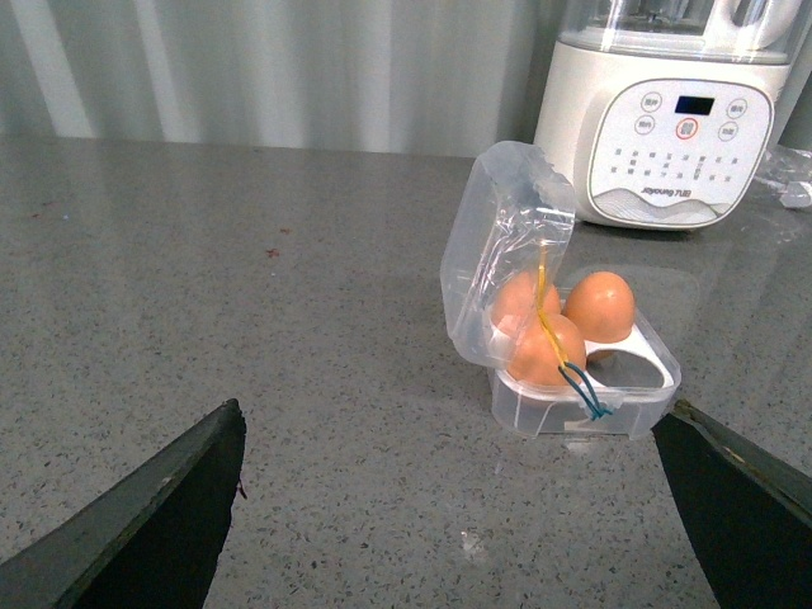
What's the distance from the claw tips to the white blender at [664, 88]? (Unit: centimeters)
about 44.0cm

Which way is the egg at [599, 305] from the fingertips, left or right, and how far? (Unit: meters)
right 0.103m

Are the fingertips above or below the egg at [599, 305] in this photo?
below

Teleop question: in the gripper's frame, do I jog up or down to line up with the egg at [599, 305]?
down

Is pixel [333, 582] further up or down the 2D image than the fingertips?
down

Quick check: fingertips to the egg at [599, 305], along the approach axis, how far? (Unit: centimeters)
about 17.6cm

